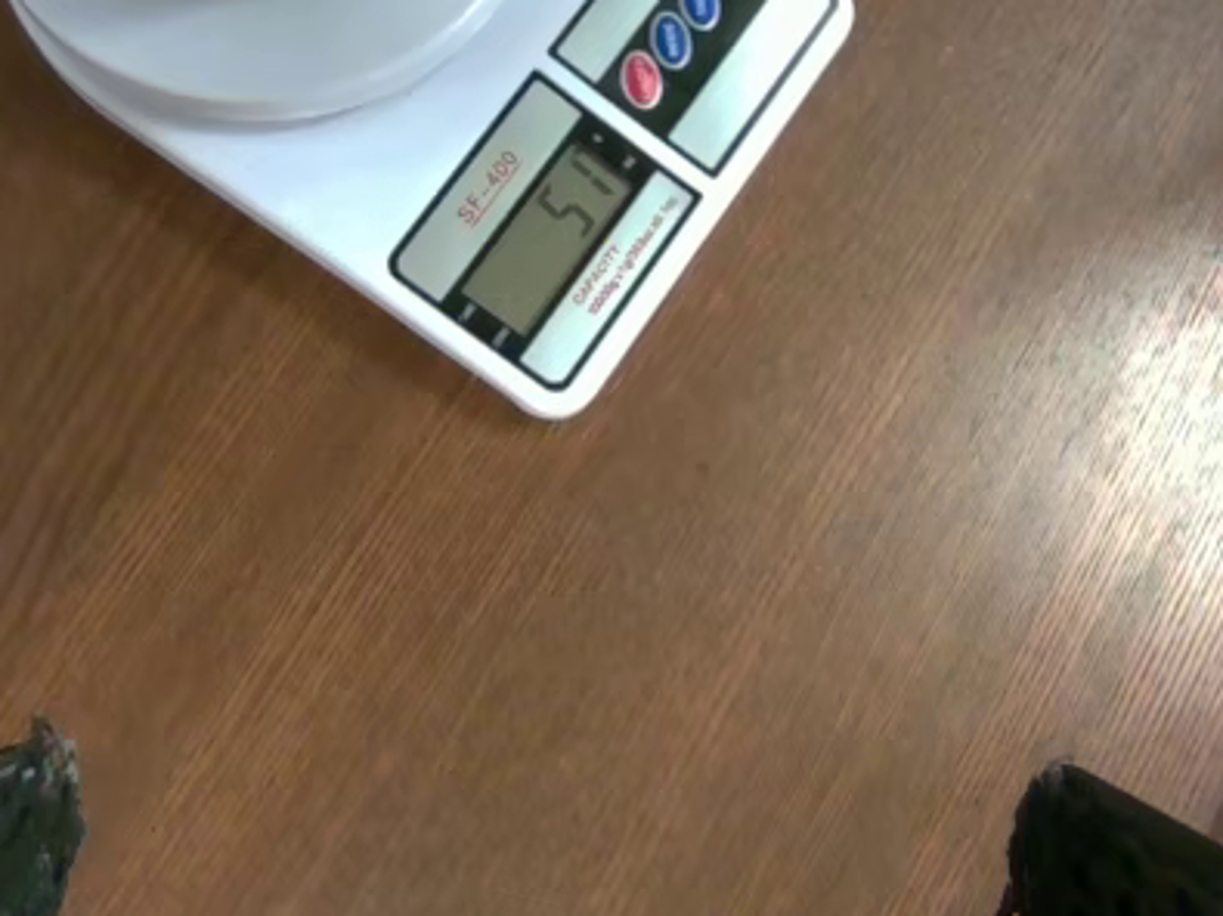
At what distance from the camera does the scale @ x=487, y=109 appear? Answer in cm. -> 26.3 cm.
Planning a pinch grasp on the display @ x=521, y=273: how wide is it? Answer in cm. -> 2.0 cm.
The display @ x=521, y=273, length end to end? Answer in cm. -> 5.0 cm.
